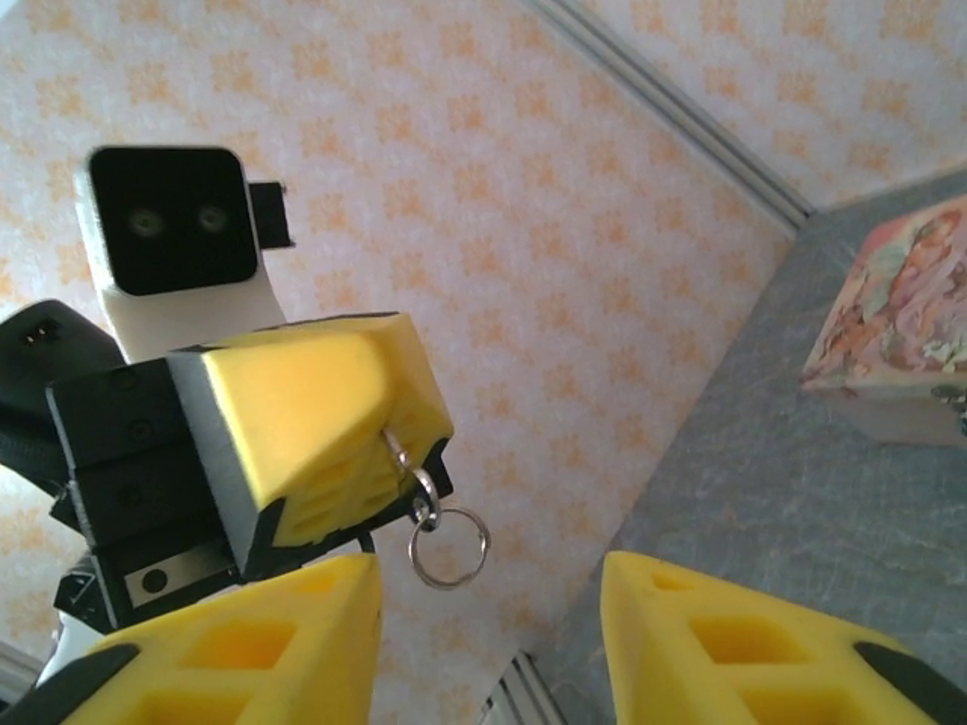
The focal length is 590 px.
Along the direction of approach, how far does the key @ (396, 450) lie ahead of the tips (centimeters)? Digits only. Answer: 3.8
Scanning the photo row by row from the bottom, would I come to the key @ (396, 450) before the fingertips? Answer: no
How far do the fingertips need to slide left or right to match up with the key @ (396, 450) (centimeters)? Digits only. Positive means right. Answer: -2.1
